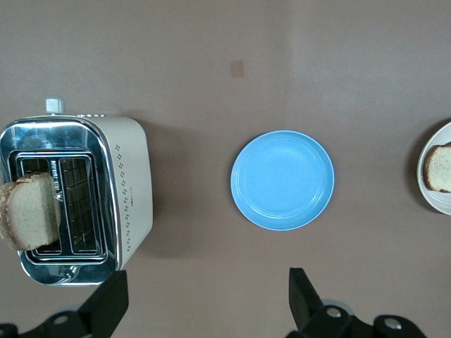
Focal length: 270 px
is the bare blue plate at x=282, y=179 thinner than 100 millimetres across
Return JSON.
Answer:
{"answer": false}
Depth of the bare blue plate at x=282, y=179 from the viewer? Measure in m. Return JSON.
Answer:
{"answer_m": 0.540}
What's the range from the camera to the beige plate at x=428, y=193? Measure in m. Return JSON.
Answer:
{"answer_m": 0.530}
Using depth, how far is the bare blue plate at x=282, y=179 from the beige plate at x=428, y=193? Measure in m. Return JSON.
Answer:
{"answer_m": 0.286}
